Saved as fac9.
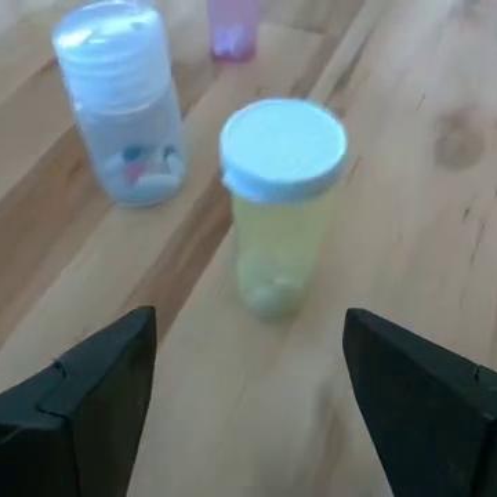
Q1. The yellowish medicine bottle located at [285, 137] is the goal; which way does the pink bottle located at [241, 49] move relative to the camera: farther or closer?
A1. Closer.

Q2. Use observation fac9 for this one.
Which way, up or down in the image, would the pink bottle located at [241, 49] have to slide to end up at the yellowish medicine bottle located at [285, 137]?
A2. Down.

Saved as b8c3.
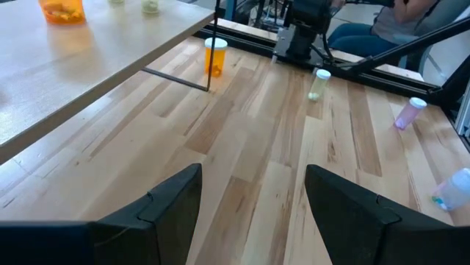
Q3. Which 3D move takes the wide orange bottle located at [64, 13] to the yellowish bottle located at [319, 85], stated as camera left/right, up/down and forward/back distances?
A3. Right by 35 cm, down by 3 cm and forward by 22 cm.

